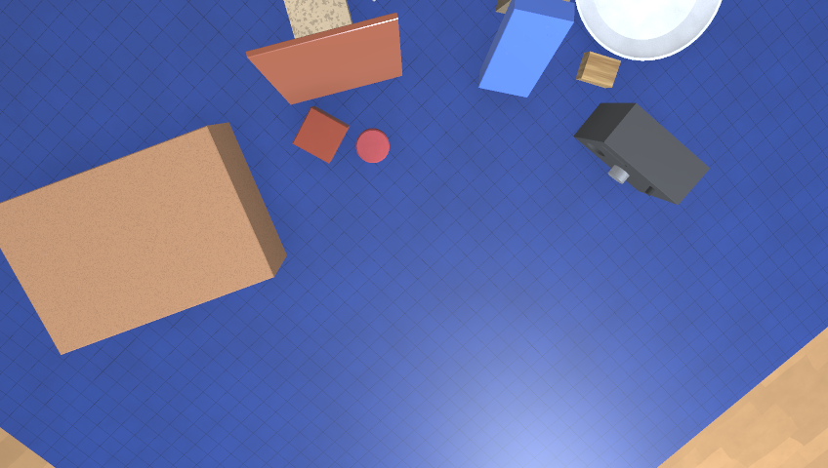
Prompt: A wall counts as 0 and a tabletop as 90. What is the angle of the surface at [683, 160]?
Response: roughly 90°

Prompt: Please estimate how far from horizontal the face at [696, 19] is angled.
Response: roughly 24°

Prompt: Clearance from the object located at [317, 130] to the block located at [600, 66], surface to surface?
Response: roughly 225 mm

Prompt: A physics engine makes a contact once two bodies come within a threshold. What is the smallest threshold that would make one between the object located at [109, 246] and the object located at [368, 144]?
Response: roughly 106 mm

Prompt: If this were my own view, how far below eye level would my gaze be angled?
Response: roughly 76°

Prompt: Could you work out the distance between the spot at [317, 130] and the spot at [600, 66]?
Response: roughly 273 mm

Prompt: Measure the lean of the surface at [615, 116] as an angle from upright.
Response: roughly 0°

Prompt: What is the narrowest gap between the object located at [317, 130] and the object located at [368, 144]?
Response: roughly 12 mm

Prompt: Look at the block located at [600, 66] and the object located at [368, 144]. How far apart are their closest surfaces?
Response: roughly 193 mm

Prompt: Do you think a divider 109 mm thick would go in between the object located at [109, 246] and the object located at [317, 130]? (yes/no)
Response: no

